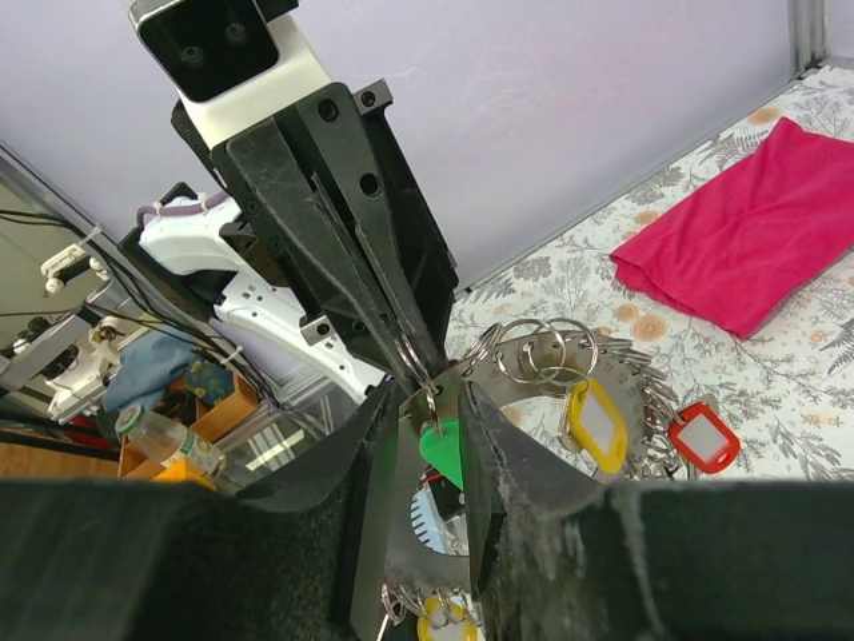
Under 1 cm from my fingertips to the green key located at <441, 450>? Reply YES or NO. -> NO
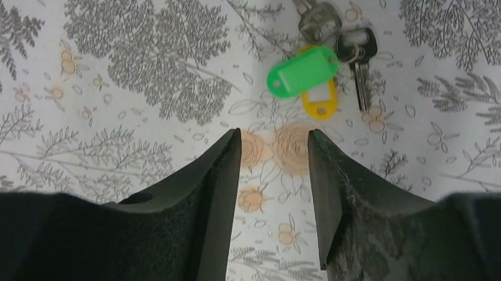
Under 4.9 cm from my fingertips to the silver key located at <320, 23>? Reply YES or NO. -> NO
